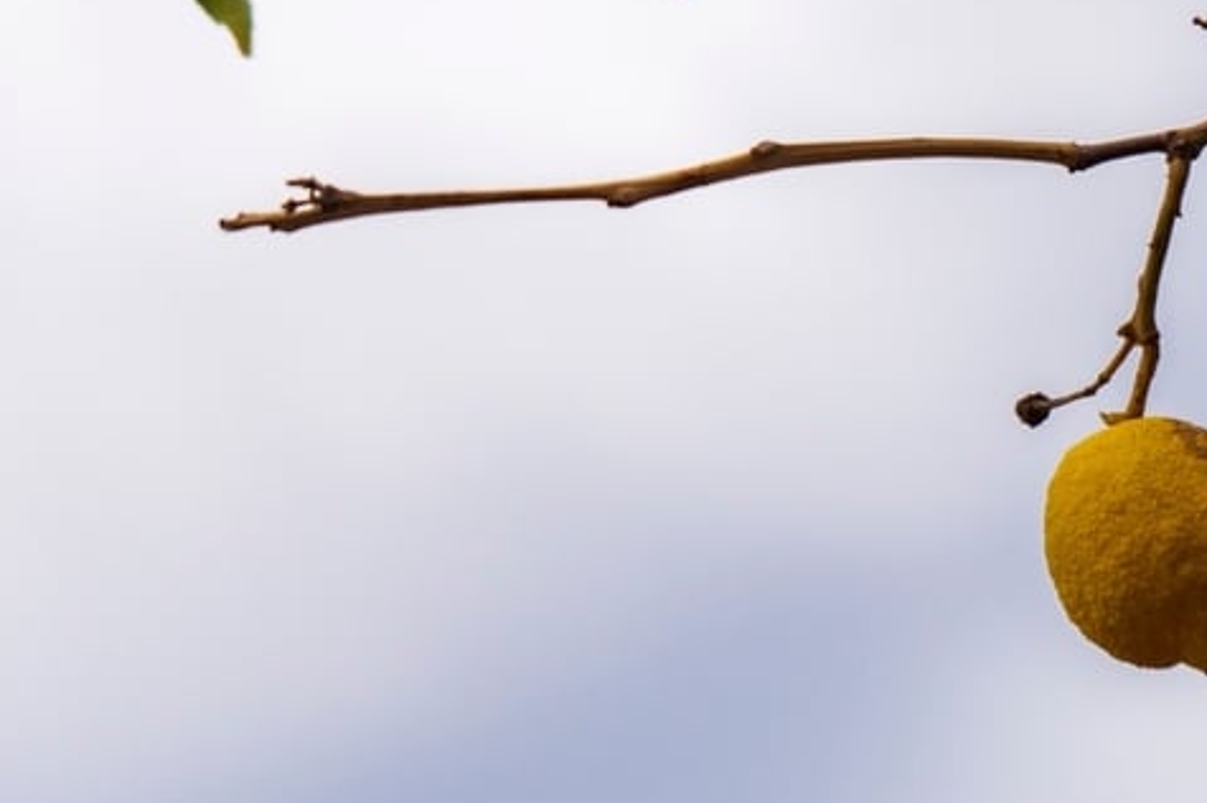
The lemon stem at pixel (1154,283) — how wide is it in reality? About 0.6 centimetres.
Need to know how long the lemon stem at pixel (1154,283) is before moving on. Roughly 7.1 centimetres.
What's the camera depth reading for the lemon at pixel (1159,542)? I'd say 103.9 centimetres.
Depth of the lemon stem at pixel (1154,283) from the viewer? The lemon stem at pixel (1154,283) sits about 110.4 centimetres away.
